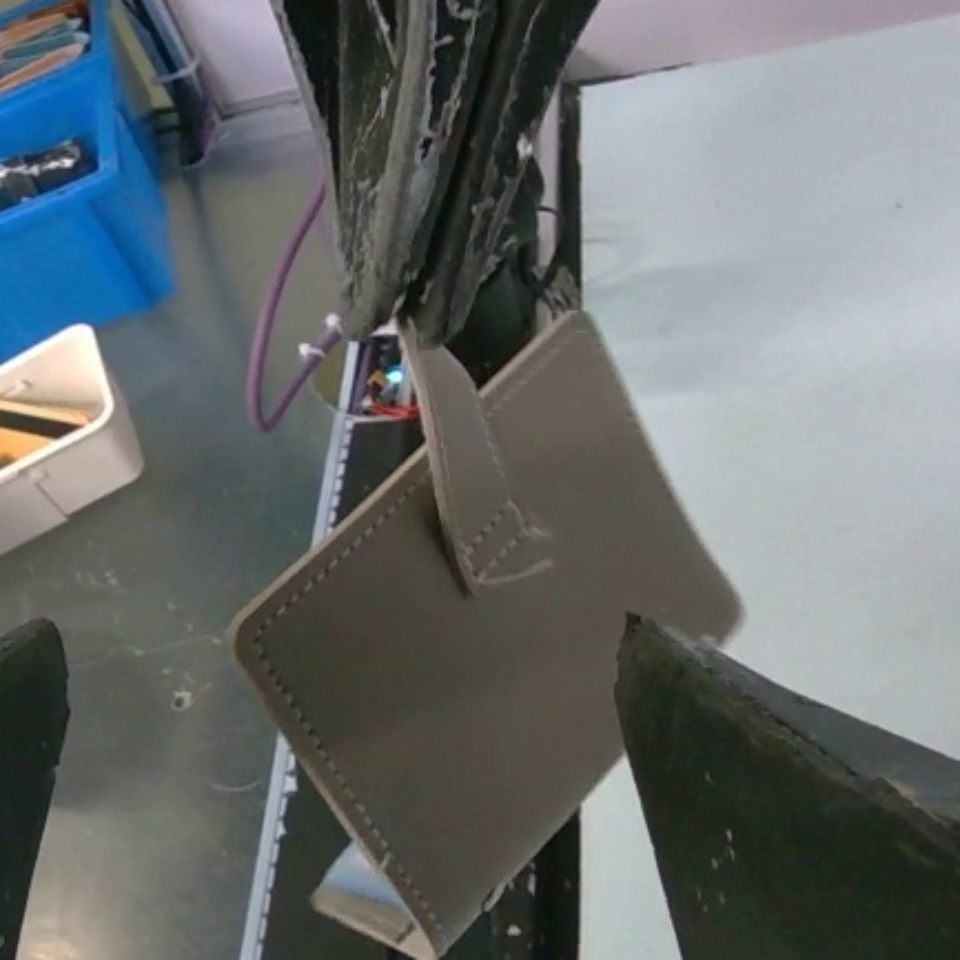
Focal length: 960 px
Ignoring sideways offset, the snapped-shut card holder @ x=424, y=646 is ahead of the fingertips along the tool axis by 7 millimetres.
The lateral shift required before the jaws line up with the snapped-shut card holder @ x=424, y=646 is 14 millimetres to the right.
